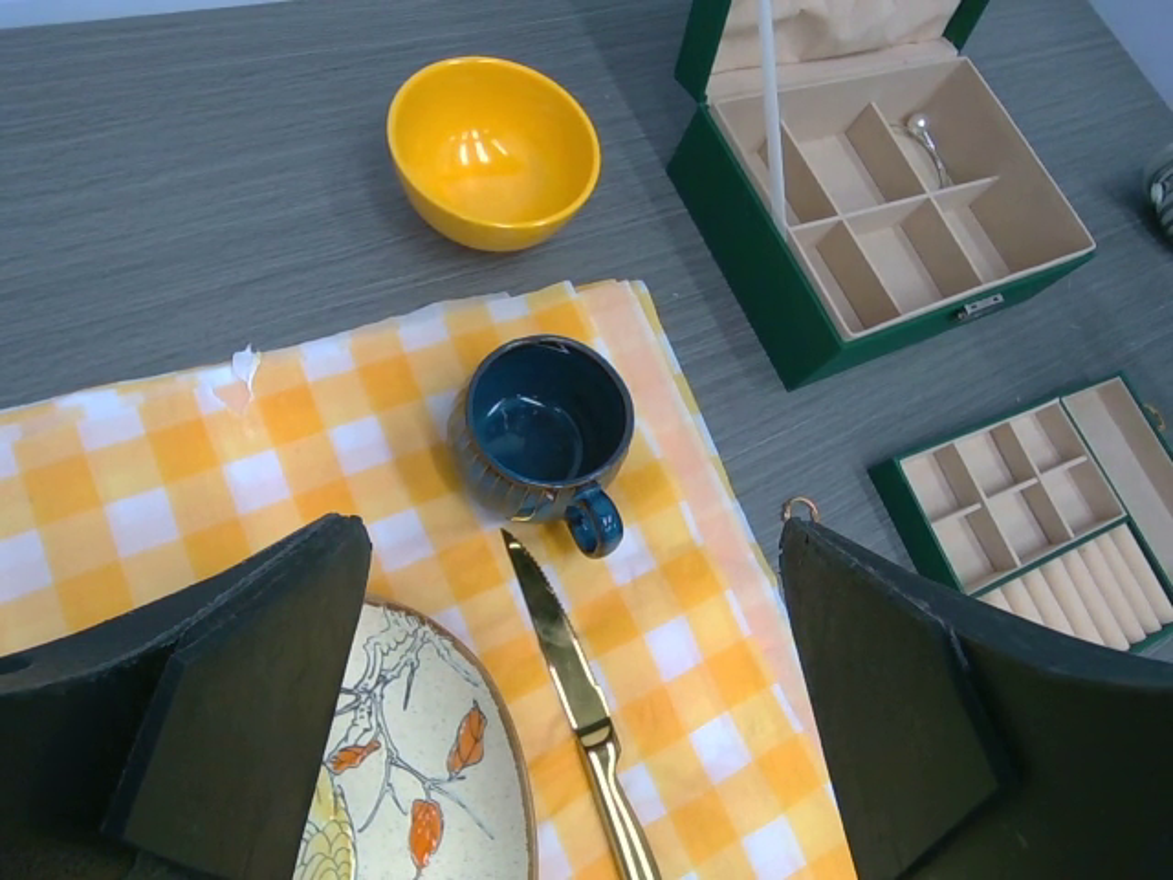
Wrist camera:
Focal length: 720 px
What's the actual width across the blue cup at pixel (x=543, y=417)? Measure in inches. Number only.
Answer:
3.0
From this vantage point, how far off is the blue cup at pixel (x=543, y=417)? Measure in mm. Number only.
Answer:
380
